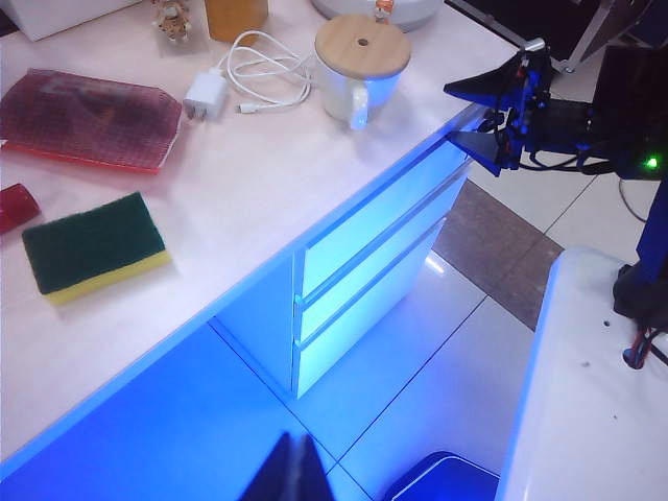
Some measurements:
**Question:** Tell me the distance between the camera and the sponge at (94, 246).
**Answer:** ~40.8 cm.

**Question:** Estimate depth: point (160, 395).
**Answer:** ~114.4 cm.

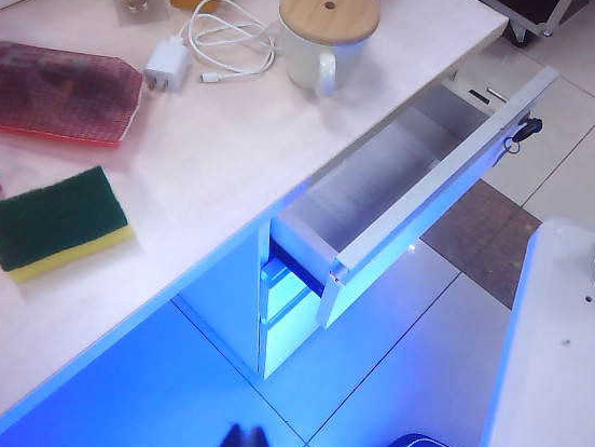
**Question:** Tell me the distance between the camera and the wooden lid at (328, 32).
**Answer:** ~49.1 cm.

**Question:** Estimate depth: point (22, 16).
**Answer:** ~58.6 cm.

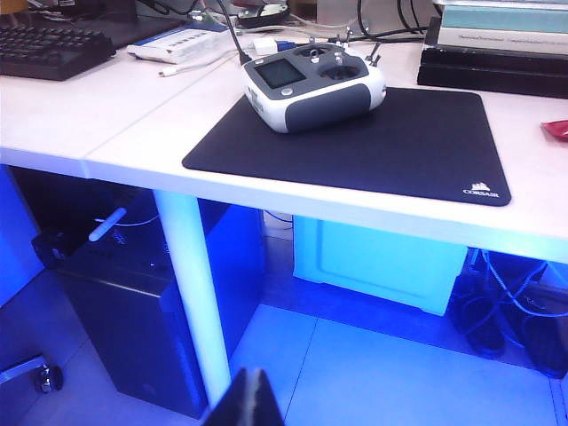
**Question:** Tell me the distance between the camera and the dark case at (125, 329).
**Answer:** ~83.6 cm.

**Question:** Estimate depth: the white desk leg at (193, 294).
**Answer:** ~67.0 cm.

